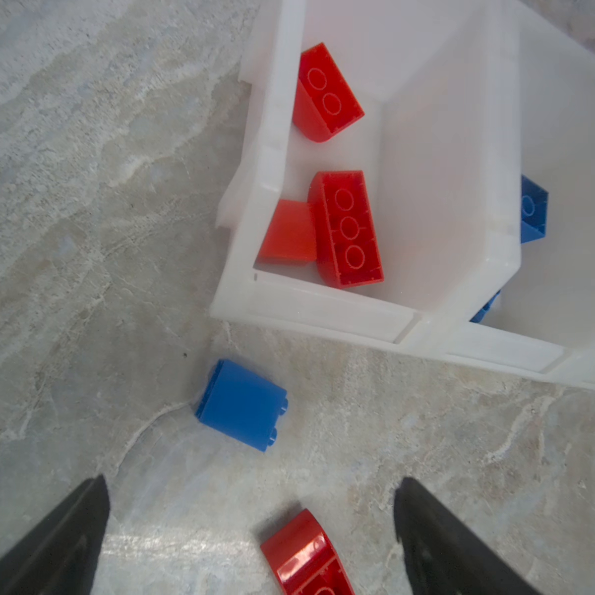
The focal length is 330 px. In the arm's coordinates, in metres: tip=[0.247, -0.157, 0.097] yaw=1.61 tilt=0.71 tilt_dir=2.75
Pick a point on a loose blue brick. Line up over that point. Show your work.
Loose blue brick: at (240, 404)
Spot straight below the gripper: (197, 431)
Offset right in the image ≈ 0.019 m
Offset up in the image ≈ 0.013 m
Image right, in the arm's axes = (cos(yaw), sin(yaw)) = (cos(1.61), sin(1.61)) = (-0.039, 0.999)
Image up, in the arm's axes = (-sin(yaw), cos(yaw)) = (-0.999, -0.039)
Move = offset right × image right + offset up × image up = 0.019 × (-0.039, 0.999) + 0.013 × (-0.999, -0.039) = (-0.014, 0.018) m
Goal = tip + move = (0.247, -0.157) + (-0.014, 0.018) = (0.233, -0.139) m
Length of the move = √((-0.014)² + 0.018²) = 0.023 m
Lined up to begin with (within 0.02 m)? 0.023 ≥ 0.02, so no
